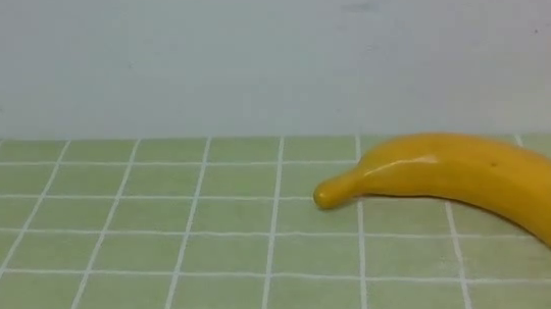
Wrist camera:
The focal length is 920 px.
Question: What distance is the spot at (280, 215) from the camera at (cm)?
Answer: ~50.9 centimetres

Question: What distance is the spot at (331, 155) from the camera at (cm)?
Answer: ~57.2 centimetres

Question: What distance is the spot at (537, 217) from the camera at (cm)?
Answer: ~47.7 centimetres

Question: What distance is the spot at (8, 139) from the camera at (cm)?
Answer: ~60.5 centimetres

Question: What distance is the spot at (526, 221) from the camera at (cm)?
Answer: ~48.6 centimetres

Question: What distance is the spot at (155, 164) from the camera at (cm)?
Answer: ~56.4 centimetres

